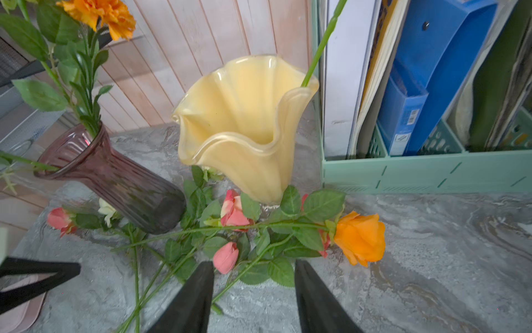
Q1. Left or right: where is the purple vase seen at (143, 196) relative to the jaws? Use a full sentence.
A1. The purple vase seen at (143, 196) is positioned to the gripper's left.

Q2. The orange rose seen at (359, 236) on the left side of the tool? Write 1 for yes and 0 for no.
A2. 0

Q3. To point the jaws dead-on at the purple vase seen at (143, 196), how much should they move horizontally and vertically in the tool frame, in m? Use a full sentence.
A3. To center the purple vase seen at (143, 196) on the tool axis, the gripper moves 0.195 meters left and 0.101 meters down.

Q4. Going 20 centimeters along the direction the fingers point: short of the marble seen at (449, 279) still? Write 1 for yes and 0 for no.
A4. 0

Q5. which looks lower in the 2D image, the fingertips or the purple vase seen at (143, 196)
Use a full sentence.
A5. In the 2D image, the fingertips appear lower than the purple vase seen at (143, 196).

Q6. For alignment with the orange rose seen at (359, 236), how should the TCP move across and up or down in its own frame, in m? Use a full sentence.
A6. In the gripper frame, pointing the fingers straight at the orange rose seen at (359, 236) calls for a shift of 0.131 meters right and 0.095 meters down.

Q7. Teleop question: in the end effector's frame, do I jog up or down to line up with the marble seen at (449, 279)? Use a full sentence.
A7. To aim directly at the marble seen at (449, 279), the end effector must shift, in its own frame, down.

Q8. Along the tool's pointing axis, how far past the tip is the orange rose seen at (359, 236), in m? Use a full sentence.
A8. Moving straight along its axis, the tool tip reaches the level of the orange rose seen at (359, 236) after 0.112 meters.

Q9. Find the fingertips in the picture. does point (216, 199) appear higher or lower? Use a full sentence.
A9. Point (216, 199) is higher in the picture.

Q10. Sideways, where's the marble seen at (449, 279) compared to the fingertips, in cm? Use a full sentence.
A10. The side offset from the fingertips to the marble seen at (449, 279) works out to 24.9 centimeters right.

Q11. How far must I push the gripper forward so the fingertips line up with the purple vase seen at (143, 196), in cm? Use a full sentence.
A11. Ignoring sideways offset, the purple vase seen at (143, 196) is ahead of the fingertips along the approach axis by 19.9 centimeters.

